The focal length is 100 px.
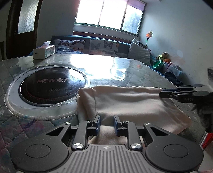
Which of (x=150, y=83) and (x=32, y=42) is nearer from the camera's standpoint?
(x=150, y=83)

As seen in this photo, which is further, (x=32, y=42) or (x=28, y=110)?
(x=32, y=42)

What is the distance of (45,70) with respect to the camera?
1.066ft

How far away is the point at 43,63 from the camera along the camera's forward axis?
376 millimetres

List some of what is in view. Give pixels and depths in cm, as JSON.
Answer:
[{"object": "quilted table", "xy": [140, 69], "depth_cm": 55.7}, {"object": "cream garment", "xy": [130, 101], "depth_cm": 22.0}, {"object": "round black hotplate", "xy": [52, 85], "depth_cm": 26.2}]

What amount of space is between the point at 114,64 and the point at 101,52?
57.61 inches

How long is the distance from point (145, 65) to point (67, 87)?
0.595m

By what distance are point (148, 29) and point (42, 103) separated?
3234 millimetres

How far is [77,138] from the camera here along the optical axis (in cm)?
6.9

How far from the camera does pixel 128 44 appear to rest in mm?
2059

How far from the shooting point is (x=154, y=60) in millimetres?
2155

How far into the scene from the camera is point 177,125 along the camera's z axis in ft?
0.591

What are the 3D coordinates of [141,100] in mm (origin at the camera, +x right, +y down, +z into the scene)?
(85, 17, 230)

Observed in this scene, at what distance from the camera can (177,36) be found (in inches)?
61.05

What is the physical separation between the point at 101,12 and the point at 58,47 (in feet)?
5.768

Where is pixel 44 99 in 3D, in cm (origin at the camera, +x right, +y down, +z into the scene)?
(-15.3, 1.5, 20.7)

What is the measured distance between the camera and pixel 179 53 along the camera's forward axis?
1.632 m

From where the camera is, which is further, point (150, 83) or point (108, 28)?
point (108, 28)
